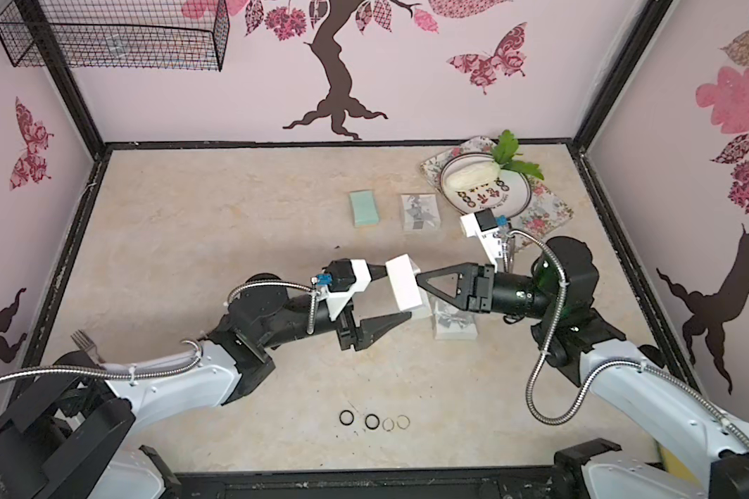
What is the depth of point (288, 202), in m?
1.125
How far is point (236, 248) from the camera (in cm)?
105.3
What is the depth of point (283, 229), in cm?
108.8
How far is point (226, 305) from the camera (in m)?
0.964
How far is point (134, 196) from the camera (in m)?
1.132
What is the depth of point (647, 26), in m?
1.005
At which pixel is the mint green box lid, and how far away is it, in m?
(364, 211), 1.074 m
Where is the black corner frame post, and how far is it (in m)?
(664, 3), 0.965 m
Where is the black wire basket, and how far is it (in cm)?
(136, 14), 96.9 cm
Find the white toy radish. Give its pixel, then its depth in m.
(505, 154), 1.161 m
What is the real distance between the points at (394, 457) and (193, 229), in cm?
58.7
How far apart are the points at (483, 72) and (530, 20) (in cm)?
14.5
